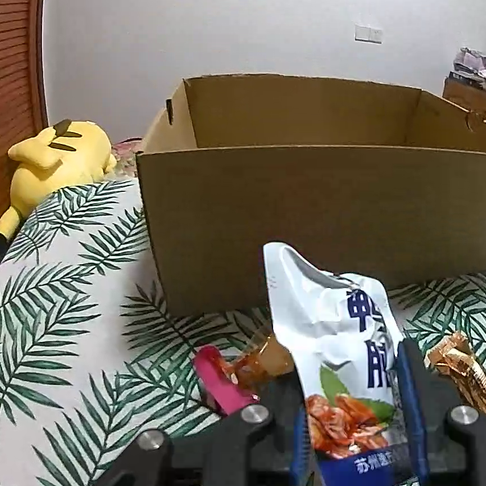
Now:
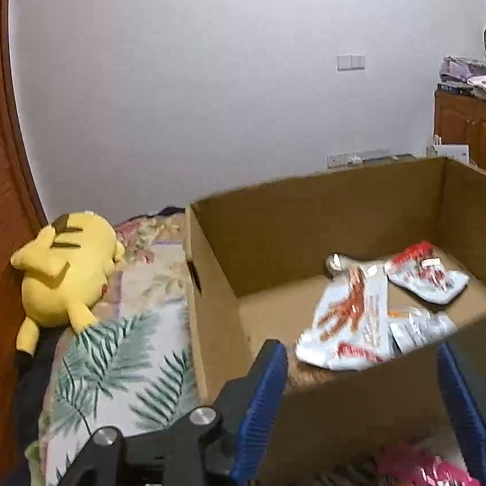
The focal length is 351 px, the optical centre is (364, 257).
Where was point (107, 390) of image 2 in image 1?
[66, 230]
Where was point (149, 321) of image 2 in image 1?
[121, 184]
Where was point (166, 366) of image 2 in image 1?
[123, 216]
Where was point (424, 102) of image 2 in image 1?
[433, 86]
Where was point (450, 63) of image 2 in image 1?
[465, 54]
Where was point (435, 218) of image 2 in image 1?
[401, 145]
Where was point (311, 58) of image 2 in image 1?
[331, 23]
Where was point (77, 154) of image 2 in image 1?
[89, 76]
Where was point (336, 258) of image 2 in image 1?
hidden
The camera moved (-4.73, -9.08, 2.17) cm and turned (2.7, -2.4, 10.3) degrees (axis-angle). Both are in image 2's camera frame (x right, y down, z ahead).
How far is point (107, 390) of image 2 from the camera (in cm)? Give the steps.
In image 1: (66, 230)
Lens distortion: too large to triangulate
Depth ≈ 25.5 cm
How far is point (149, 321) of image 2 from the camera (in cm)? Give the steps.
In image 1: (121, 184)
Lens distortion: too large to triangulate
Depth ≈ 33.7 cm
